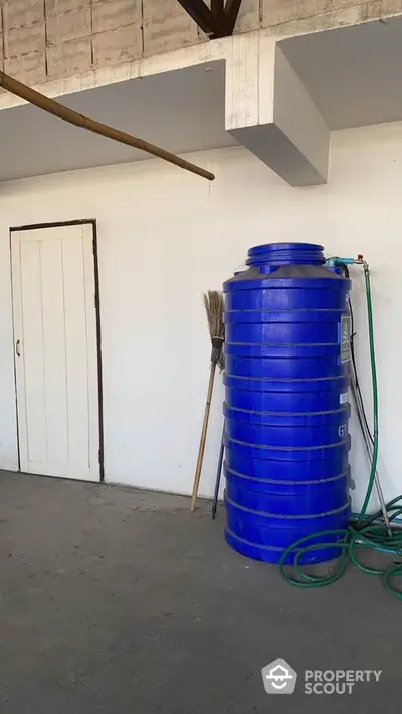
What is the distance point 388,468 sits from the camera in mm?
3295

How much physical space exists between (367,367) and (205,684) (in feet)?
6.69

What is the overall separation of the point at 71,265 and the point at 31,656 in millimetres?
2805

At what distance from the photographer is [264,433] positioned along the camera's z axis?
9.26 feet

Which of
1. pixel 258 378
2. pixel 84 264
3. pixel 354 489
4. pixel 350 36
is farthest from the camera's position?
pixel 84 264

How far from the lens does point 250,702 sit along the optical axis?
6.20ft

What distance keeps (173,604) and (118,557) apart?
1.90 feet

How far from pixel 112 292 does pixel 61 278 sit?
0.47m

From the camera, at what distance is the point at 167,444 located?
3936 millimetres

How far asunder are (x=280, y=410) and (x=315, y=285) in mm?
668

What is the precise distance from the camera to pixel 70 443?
14.1 feet

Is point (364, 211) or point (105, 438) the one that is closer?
point (364, 211)

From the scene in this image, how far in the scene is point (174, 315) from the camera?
385 centimetres

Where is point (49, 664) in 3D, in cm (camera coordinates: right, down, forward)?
(-60, 121, 210)

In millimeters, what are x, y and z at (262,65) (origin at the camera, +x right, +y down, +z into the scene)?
(258, -1214, 2215)

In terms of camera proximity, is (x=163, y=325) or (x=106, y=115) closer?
(x=106, y=115)

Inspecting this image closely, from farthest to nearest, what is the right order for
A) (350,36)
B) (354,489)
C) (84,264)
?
1. (84,264)
2. (354,489)
3. (350,36)

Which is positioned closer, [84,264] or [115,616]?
[115,616]

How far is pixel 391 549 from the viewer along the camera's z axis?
9.48 feet

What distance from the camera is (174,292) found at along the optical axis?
3.83m

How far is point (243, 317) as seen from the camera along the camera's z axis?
2.85m

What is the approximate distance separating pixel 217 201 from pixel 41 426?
91.4 inches

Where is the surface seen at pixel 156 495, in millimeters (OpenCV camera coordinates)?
(-330, 1023, 3922)
